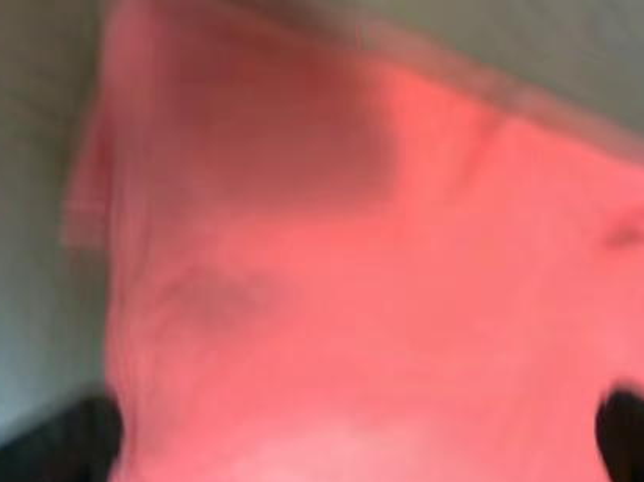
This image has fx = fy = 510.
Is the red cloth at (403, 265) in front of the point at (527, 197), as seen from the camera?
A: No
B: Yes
B
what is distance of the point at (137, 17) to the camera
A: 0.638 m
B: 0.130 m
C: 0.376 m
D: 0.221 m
D
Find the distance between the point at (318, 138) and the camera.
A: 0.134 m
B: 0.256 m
B
